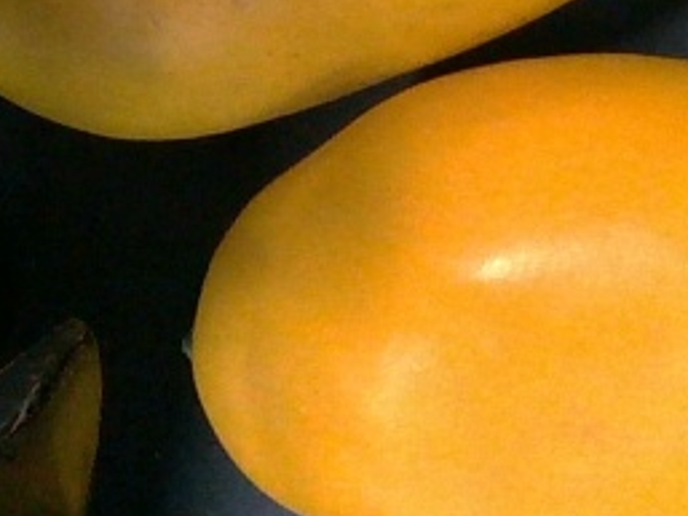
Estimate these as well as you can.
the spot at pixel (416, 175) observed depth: 113 millimetres
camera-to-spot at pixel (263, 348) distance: 123 millimetres
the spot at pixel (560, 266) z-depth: 106 millimetres
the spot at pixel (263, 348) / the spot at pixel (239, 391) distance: 8 millimetres
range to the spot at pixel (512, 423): 111 millimetres
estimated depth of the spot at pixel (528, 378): 109 millimetres
